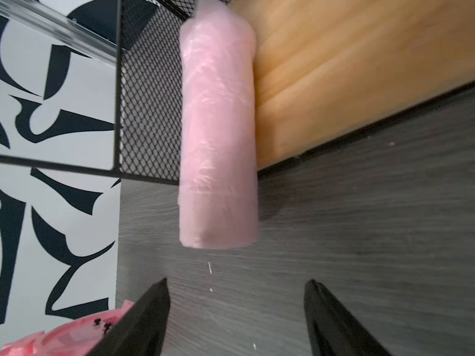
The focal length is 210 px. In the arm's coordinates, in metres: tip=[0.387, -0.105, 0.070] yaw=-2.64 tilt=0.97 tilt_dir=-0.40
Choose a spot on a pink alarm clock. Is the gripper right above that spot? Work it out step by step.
Pink alarm clock: pixel (58, 340)
Going straight down, the gripper lands at: (289, 276)
Offset right in the image ≈ -0.231 m
Offset up in the image ≈ -0.076 m
Image right, in the arm's axes = (cos(yaw), sin(yaw)) = (cos(-2.64), sin(-2.64)) = (-0.877, -0.481)
Image up, in the arm's axes = (-sin(yaw), cos(yaw)) = (0.481, -0.877)
Move = offset right × image right + offset up × image up = -0.231 × (-0.877, -0.481) + (-0.076) × (0.481, -0.877) = (0.166, 0.178) m
Target = tip + move = (0.387, -0.105) + (0.166, 0.178) = (0.553, 0.073) m
Distance to move = √(0.166² + 0.178²) = 0.243 m
Lined up (within 0.02 m)? 0.243 ≥ 0.02, so no
